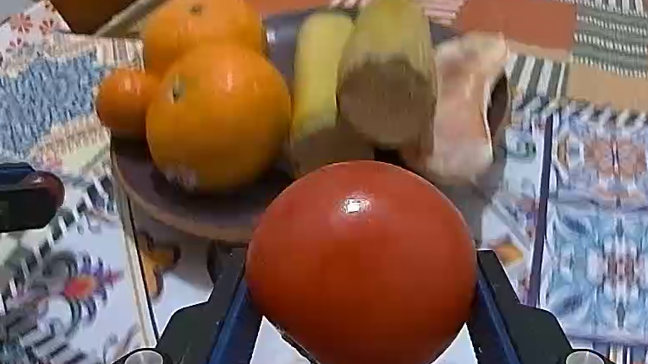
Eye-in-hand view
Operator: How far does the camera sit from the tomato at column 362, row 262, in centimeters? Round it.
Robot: It's about 9cm away.
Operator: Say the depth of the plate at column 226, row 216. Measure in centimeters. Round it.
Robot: I'd say 20cm.
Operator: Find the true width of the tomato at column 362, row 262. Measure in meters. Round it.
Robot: Roughly 0.05m.
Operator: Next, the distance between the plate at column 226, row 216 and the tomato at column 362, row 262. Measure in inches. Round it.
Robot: Estimated: 5in.
